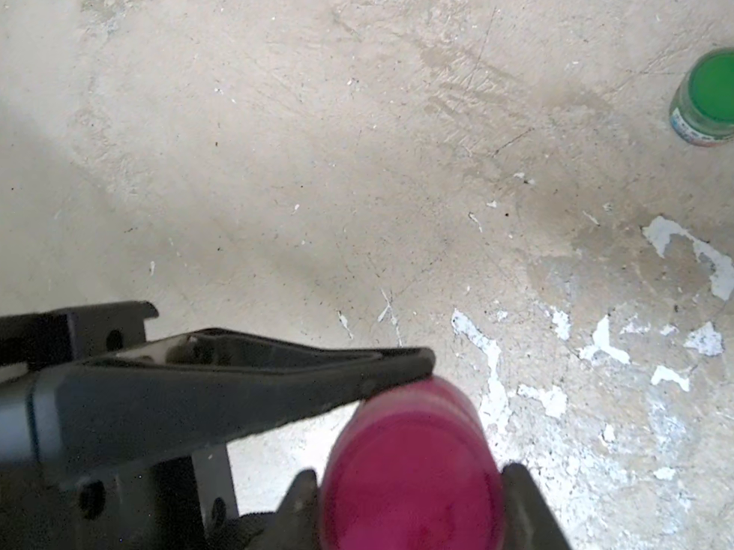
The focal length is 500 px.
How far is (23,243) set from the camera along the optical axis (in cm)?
37.3

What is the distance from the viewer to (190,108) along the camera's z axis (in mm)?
333

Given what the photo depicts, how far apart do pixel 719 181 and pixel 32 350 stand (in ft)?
0.90

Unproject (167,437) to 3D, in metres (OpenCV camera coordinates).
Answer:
(-0.040, 0.030, 0.111)

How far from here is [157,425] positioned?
0.363ft

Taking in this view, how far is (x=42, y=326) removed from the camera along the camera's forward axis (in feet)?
0.42

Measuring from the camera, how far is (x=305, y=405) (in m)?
0.12

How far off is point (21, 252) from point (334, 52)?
25.8cm

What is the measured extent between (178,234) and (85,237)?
0.243ft

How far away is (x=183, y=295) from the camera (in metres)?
0.33

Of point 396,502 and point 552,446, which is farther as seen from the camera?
point 552,446

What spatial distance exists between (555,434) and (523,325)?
0.05 metres

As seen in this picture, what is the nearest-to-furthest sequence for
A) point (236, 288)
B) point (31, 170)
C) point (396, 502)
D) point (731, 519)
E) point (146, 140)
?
point (396, 502) < point (731, 519) < point (236, 288) < point (146, 140) < point (31, 170)

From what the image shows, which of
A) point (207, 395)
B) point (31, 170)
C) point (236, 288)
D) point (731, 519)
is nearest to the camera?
point (207, 395)

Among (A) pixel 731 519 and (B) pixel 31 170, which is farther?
(B) pixel 31 170

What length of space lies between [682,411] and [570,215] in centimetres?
9.8

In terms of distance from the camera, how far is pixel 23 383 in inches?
4.36

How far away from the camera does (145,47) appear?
1.147 ft

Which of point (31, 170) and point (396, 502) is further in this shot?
point (31, 170)

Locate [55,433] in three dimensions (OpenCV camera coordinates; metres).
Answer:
(-0.060, 0.028, 0.107)

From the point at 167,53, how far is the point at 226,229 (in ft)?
0.42

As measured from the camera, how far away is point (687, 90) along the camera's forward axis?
203mm

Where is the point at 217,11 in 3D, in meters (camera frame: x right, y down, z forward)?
(-0.100, -0.167, 0.331)
